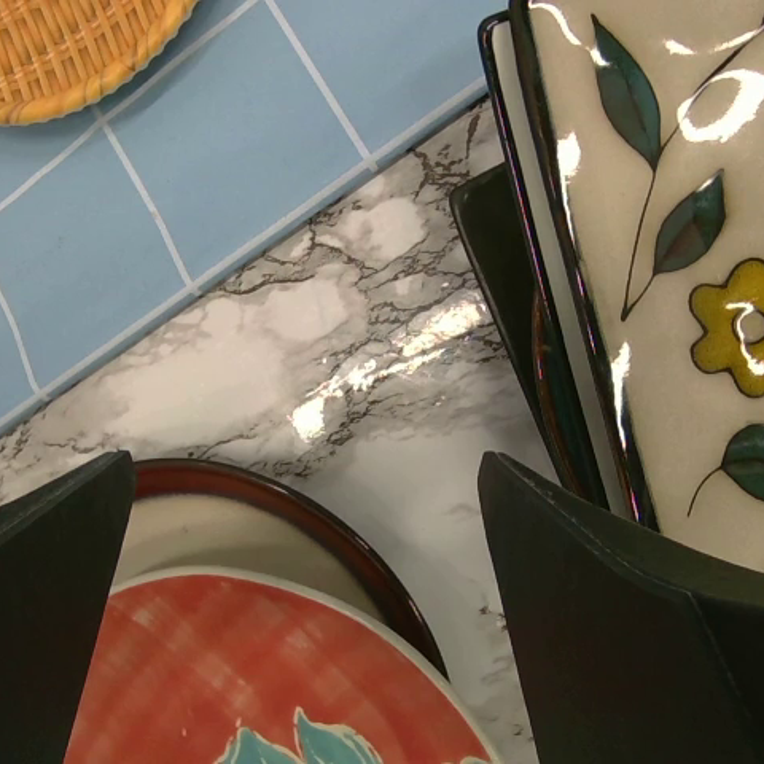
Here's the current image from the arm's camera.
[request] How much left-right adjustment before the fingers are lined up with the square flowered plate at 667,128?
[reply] 9.2 cm right.
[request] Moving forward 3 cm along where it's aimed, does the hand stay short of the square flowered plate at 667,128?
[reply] Yes.
